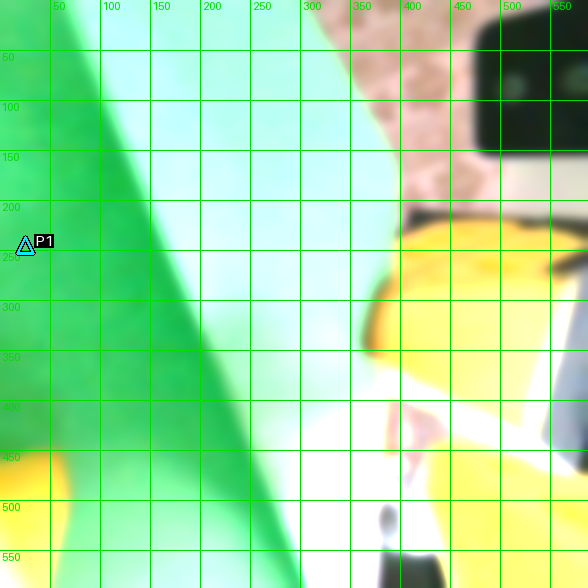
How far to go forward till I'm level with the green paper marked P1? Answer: Around 0.5 in
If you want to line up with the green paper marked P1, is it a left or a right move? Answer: Left
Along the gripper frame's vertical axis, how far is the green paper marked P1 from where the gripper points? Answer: Up 1.7 in
